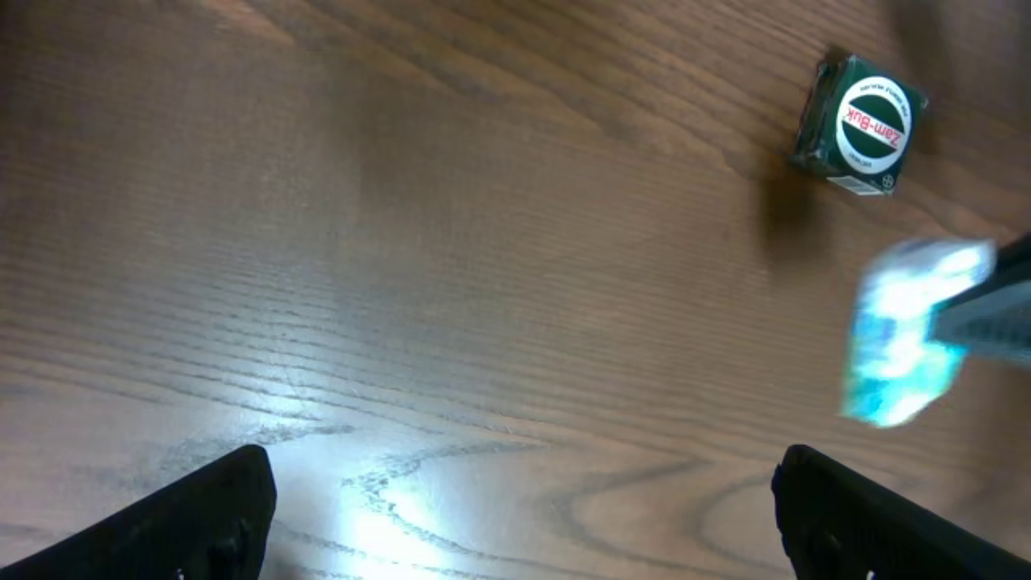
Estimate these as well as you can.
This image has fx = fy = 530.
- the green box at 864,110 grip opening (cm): 7
